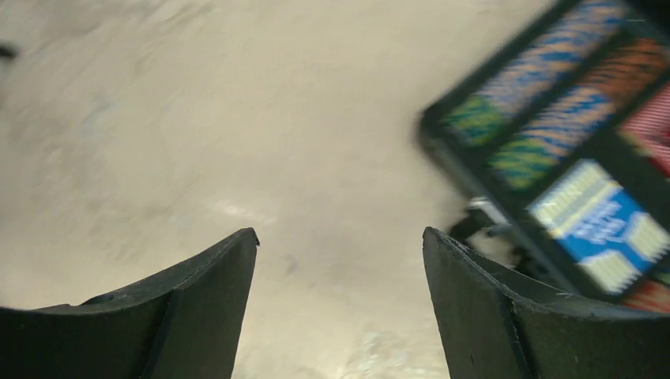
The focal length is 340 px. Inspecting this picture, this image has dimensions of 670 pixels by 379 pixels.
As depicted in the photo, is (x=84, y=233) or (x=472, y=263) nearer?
(x=472, y=263)

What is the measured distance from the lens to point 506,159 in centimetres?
28.4

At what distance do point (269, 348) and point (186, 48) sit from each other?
35.3cm

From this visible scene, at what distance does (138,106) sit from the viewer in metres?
0.40

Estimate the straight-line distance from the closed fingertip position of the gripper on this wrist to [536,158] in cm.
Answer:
21.3

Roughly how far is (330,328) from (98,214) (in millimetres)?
294

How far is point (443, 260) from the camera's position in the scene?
4.74 inches

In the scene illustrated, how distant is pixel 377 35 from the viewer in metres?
0.38

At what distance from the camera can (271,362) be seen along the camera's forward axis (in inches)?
13.88

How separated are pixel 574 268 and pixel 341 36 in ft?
1.06

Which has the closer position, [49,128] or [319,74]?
[319,74]

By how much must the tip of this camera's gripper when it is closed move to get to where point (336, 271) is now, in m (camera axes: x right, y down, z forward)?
(-0.003, 0.054, 0.208)

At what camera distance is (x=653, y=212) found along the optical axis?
27.5cm

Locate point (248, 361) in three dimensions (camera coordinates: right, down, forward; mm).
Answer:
(-97, 174, 355)

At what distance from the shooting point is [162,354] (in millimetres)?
69

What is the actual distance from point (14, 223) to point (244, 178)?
0.28 metres

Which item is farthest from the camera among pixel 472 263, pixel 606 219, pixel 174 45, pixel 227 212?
pixel 174 45

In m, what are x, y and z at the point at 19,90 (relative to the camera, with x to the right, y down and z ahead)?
(-0.397, -0.128, 0.419)

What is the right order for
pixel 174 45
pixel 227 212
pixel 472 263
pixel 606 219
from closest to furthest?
pixel 472 263, pixel 606 219, pixel 227 212, pixel 174 45

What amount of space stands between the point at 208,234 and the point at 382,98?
241 millimetres

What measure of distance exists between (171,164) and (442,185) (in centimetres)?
30.1

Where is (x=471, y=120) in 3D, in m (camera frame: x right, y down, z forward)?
(0.110, -0.063, 0.290)

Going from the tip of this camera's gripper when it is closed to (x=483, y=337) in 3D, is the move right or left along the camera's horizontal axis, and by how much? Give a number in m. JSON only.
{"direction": "right", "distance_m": 0.038}

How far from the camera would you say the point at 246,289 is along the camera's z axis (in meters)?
0.13

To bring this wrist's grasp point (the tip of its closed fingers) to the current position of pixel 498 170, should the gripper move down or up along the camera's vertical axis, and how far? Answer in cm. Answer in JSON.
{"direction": "up", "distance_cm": 4.6}

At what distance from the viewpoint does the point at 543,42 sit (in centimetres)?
29.4
